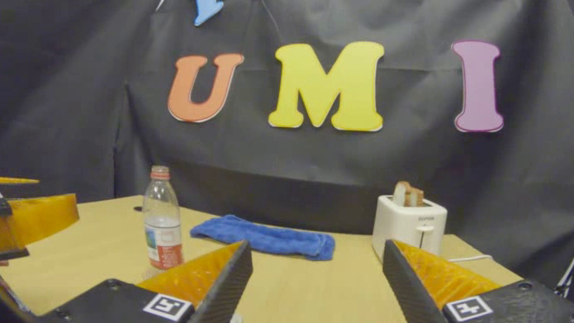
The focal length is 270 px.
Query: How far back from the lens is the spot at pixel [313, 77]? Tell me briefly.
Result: I'd say 74 cm.
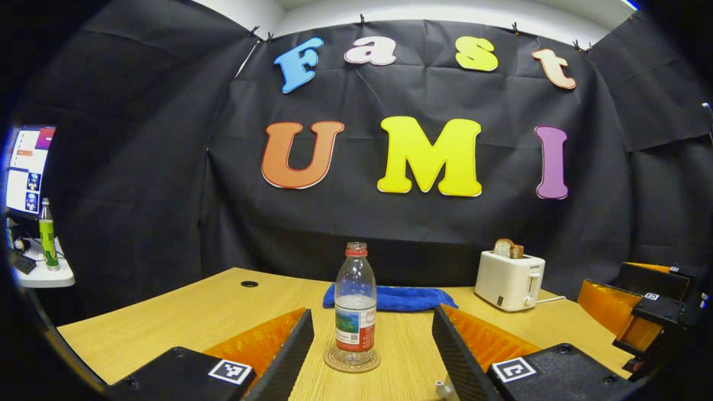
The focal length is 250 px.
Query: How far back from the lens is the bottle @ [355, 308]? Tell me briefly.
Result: I'd say 28 cm.
